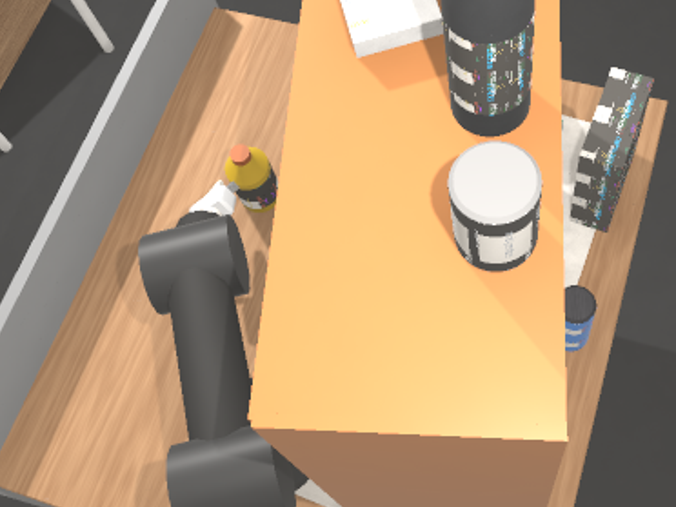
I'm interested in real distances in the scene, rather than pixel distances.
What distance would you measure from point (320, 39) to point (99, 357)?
71.0cm

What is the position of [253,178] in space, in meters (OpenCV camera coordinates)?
(-0.126, -0.112, 1.391)

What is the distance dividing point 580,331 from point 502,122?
0.483 metres

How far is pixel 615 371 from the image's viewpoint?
1.998 m

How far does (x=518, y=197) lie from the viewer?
71.3cm

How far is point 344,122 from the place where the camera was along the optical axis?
892 millimetres

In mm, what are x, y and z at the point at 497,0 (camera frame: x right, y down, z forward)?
(119, -190, 681)

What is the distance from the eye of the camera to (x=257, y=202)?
1448 millimetres

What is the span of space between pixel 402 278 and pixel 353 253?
5.2cm

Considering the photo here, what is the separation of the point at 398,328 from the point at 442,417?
85 mm

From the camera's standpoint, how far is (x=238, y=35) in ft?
5.328

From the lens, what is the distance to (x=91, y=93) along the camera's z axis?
8.222ft

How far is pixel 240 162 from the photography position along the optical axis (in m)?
1.366

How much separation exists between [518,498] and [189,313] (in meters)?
0.441

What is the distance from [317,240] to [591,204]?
1.975 feet

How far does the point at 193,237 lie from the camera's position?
1.181 metres

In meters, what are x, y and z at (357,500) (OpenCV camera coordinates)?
(0.025, 0.306, 1.170)

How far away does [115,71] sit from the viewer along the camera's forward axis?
8.275ft
